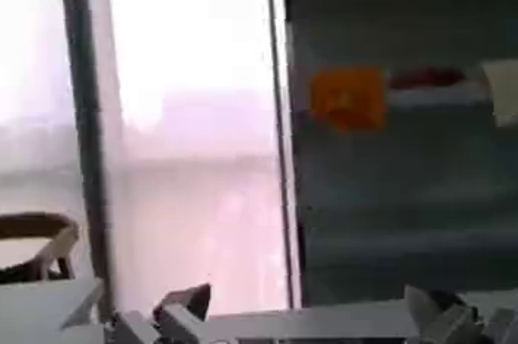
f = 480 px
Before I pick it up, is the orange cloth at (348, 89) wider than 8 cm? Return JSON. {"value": true}
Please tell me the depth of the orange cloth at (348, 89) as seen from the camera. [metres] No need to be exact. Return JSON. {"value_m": 1.15}
